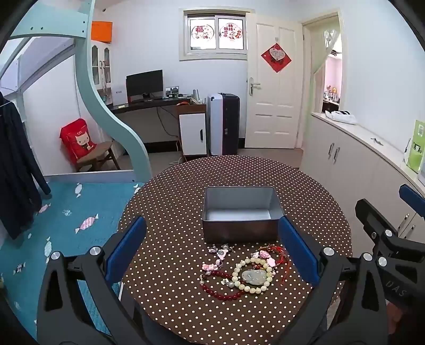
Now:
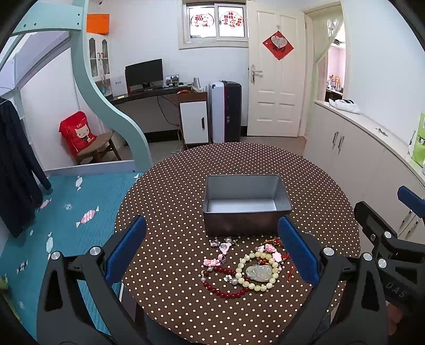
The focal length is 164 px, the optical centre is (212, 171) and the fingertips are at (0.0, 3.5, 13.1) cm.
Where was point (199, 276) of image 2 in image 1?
[198, 279]
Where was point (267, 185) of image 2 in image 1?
[262, 196]
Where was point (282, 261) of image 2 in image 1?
[275, 266]
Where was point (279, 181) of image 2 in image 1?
[274, 193]
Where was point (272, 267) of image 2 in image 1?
[266, 271]
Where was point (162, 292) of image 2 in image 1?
[163, 294]
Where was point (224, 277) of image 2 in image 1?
[222, 281]
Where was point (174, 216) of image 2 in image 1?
[174, 224]
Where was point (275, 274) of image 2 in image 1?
[269, 278]
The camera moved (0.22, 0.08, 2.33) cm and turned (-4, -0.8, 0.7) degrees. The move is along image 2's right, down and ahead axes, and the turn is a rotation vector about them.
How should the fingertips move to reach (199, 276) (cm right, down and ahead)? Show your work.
In image 1: (198, 279)
Lens distortion: too large to triangulate
Depth by eye ≈ 21.4 cm
Right of the camera ≈ -2.1 cm
Down from the camera ≈ 16.3 cm
From the fingertips = (right, down, depth) − fingertips = (-2.1, 16.3, 21.4) − (0.0, 3.5, 13.1) = (-2.1, 12.8, 8.3) cm
Between the fingers? no
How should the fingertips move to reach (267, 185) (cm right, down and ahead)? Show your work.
In image 1: (262, 196)
Lens distortion: small
Without the rotation = (262, 196) rotated by (4, 0.8, -0.7) degrees = (264, 184)
Shift in x = 264 − 267 = -3 px, too small to triangulate
Depth by eye ≈ 31.8 cm
Right of the camera ≈ 11.0 cm
Down from the camera ≈ 2.9 cm
From the fingertips = (right, down, depth) − fingertips = (11.0, 2.9, 31.8) − (0.0, 3.5, 13.1) = (11.0, -0.6, 18.7) cm
Between the fingers? no
